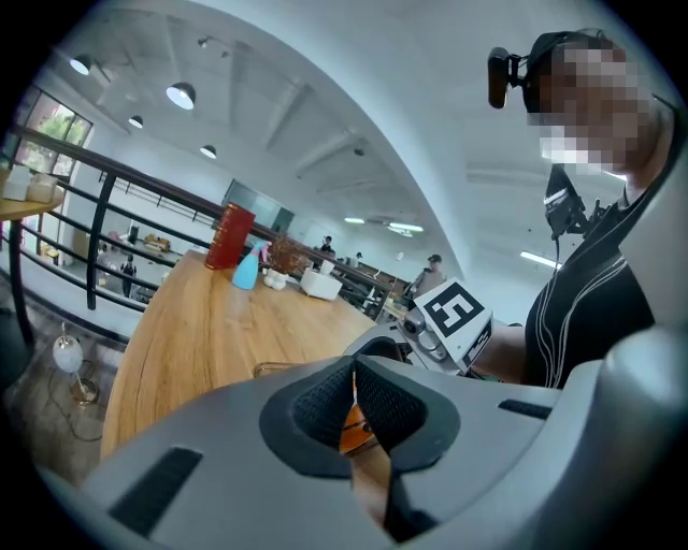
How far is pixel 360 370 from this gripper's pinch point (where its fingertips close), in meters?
0.016

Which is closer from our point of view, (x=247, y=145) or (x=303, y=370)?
(x=303, y=370)

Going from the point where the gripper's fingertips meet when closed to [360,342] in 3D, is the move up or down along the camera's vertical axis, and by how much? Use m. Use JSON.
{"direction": "down", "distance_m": 0.044}

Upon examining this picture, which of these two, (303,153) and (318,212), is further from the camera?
(318,212)

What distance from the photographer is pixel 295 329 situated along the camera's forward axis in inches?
18.82

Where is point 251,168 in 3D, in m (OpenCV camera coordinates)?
(-3.242, -3.554, 4.302)

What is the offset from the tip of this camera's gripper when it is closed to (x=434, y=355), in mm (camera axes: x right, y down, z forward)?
(85, 34, 46)

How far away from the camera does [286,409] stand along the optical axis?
0.163 feet

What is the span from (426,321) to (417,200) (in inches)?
86.62

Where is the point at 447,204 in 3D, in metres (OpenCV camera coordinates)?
(1.548, -1.127, 2.226)

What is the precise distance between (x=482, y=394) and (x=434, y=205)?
243.4 cm

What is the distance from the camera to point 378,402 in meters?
0.076

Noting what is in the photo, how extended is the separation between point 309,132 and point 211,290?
442.8 centimetres

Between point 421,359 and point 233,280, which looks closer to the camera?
point 421,359

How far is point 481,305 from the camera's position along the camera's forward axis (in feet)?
0.454

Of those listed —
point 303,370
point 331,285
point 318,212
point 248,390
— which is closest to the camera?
point 248,390

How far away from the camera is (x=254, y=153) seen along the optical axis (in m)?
4.123

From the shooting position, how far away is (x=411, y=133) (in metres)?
1.376

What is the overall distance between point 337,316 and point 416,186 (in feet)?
5.697

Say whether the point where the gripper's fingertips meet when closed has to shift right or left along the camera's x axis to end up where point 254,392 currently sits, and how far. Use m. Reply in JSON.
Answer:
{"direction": "left", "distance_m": 0.050}

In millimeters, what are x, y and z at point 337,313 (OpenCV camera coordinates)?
(-65, 194, 826)

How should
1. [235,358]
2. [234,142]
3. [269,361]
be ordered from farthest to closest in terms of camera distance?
[234,142], [269,361], [235,358]

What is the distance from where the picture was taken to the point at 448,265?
4392mm

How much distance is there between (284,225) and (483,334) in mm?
6503

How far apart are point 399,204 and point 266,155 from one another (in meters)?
4.676

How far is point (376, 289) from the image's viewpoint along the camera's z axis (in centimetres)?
192.7

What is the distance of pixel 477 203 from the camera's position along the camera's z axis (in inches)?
110.26
